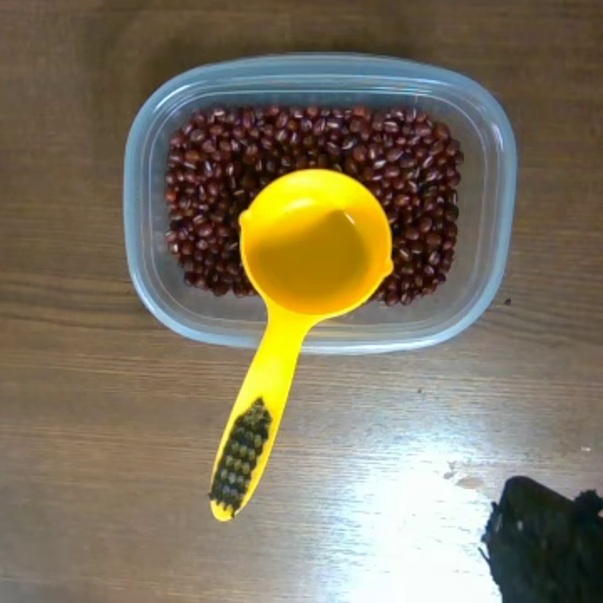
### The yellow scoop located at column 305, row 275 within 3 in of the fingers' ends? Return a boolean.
False

